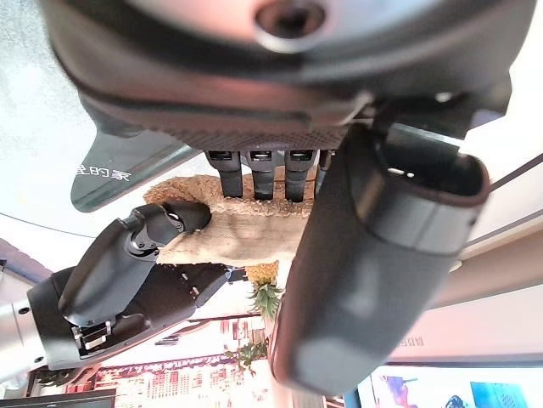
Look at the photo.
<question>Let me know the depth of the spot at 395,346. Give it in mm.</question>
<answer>80</answer>
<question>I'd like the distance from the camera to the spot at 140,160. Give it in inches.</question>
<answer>17.2</answer>
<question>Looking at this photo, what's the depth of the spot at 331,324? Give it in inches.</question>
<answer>3.0</answer>
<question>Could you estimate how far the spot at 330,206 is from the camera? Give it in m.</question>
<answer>0.068</answer>
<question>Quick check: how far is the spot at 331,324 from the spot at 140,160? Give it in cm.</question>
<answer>45.9</answer>
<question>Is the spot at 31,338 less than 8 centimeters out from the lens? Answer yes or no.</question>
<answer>no</answer>
